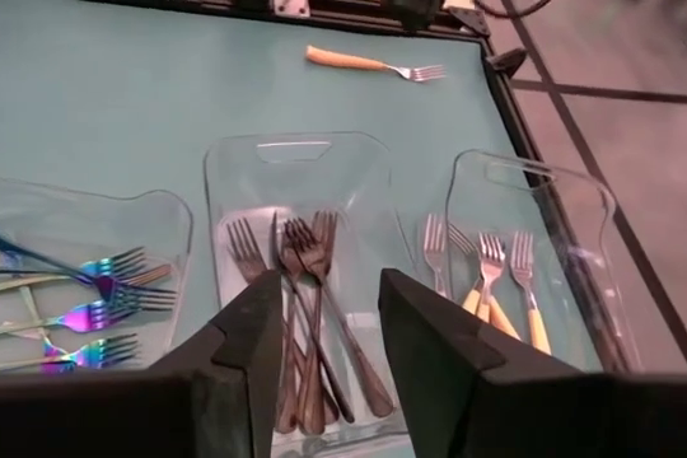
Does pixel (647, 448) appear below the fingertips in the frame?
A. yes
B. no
A
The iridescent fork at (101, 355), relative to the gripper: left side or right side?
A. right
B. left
B
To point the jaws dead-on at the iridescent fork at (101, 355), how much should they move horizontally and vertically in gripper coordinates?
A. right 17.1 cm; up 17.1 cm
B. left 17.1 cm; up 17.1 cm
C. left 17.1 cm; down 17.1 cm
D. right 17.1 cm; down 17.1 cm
C
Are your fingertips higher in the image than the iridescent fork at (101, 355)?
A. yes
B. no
A
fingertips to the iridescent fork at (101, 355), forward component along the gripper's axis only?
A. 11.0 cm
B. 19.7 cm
B
